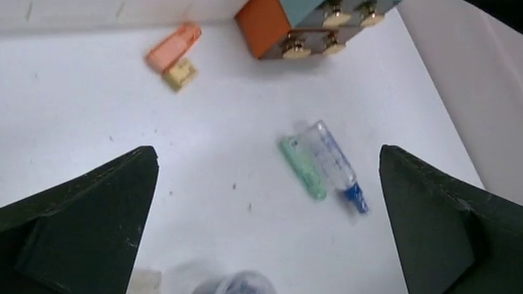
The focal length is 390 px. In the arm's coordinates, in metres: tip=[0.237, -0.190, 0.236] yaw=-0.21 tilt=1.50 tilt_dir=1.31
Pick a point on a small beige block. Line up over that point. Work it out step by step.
Small beige block: at (183, 72)
Where the gripper would land: (96, 266)
Error right in the picture ≈ 0.036 m
Error up in the picture ≈ 0.198 m
Picture right, in the arm's axes = (cos(yaw), sin(yaw)) = (cos(-0.21), sin(-0.21)) = (0.978, -0.208)
Picture up, in the arm's axes = (-sin(yaw), cos(yaw)) = (0.208, 0.978)
Move = error right × picture right + error up × picture up = 0.036 × (0.978, -0.208) + 0.198 × (0.208, 0.978) = (0.076, 0.186) m
Target = tip + move = (0.237, -0.190) + (0.076, 0.186) = (0.313, -0.004) m
Length of the move = √(0.076² + 0.186²) = 0.201 m
Lined up before moving (within 0.02 m)? 0.201 ≥ 0.02, so no
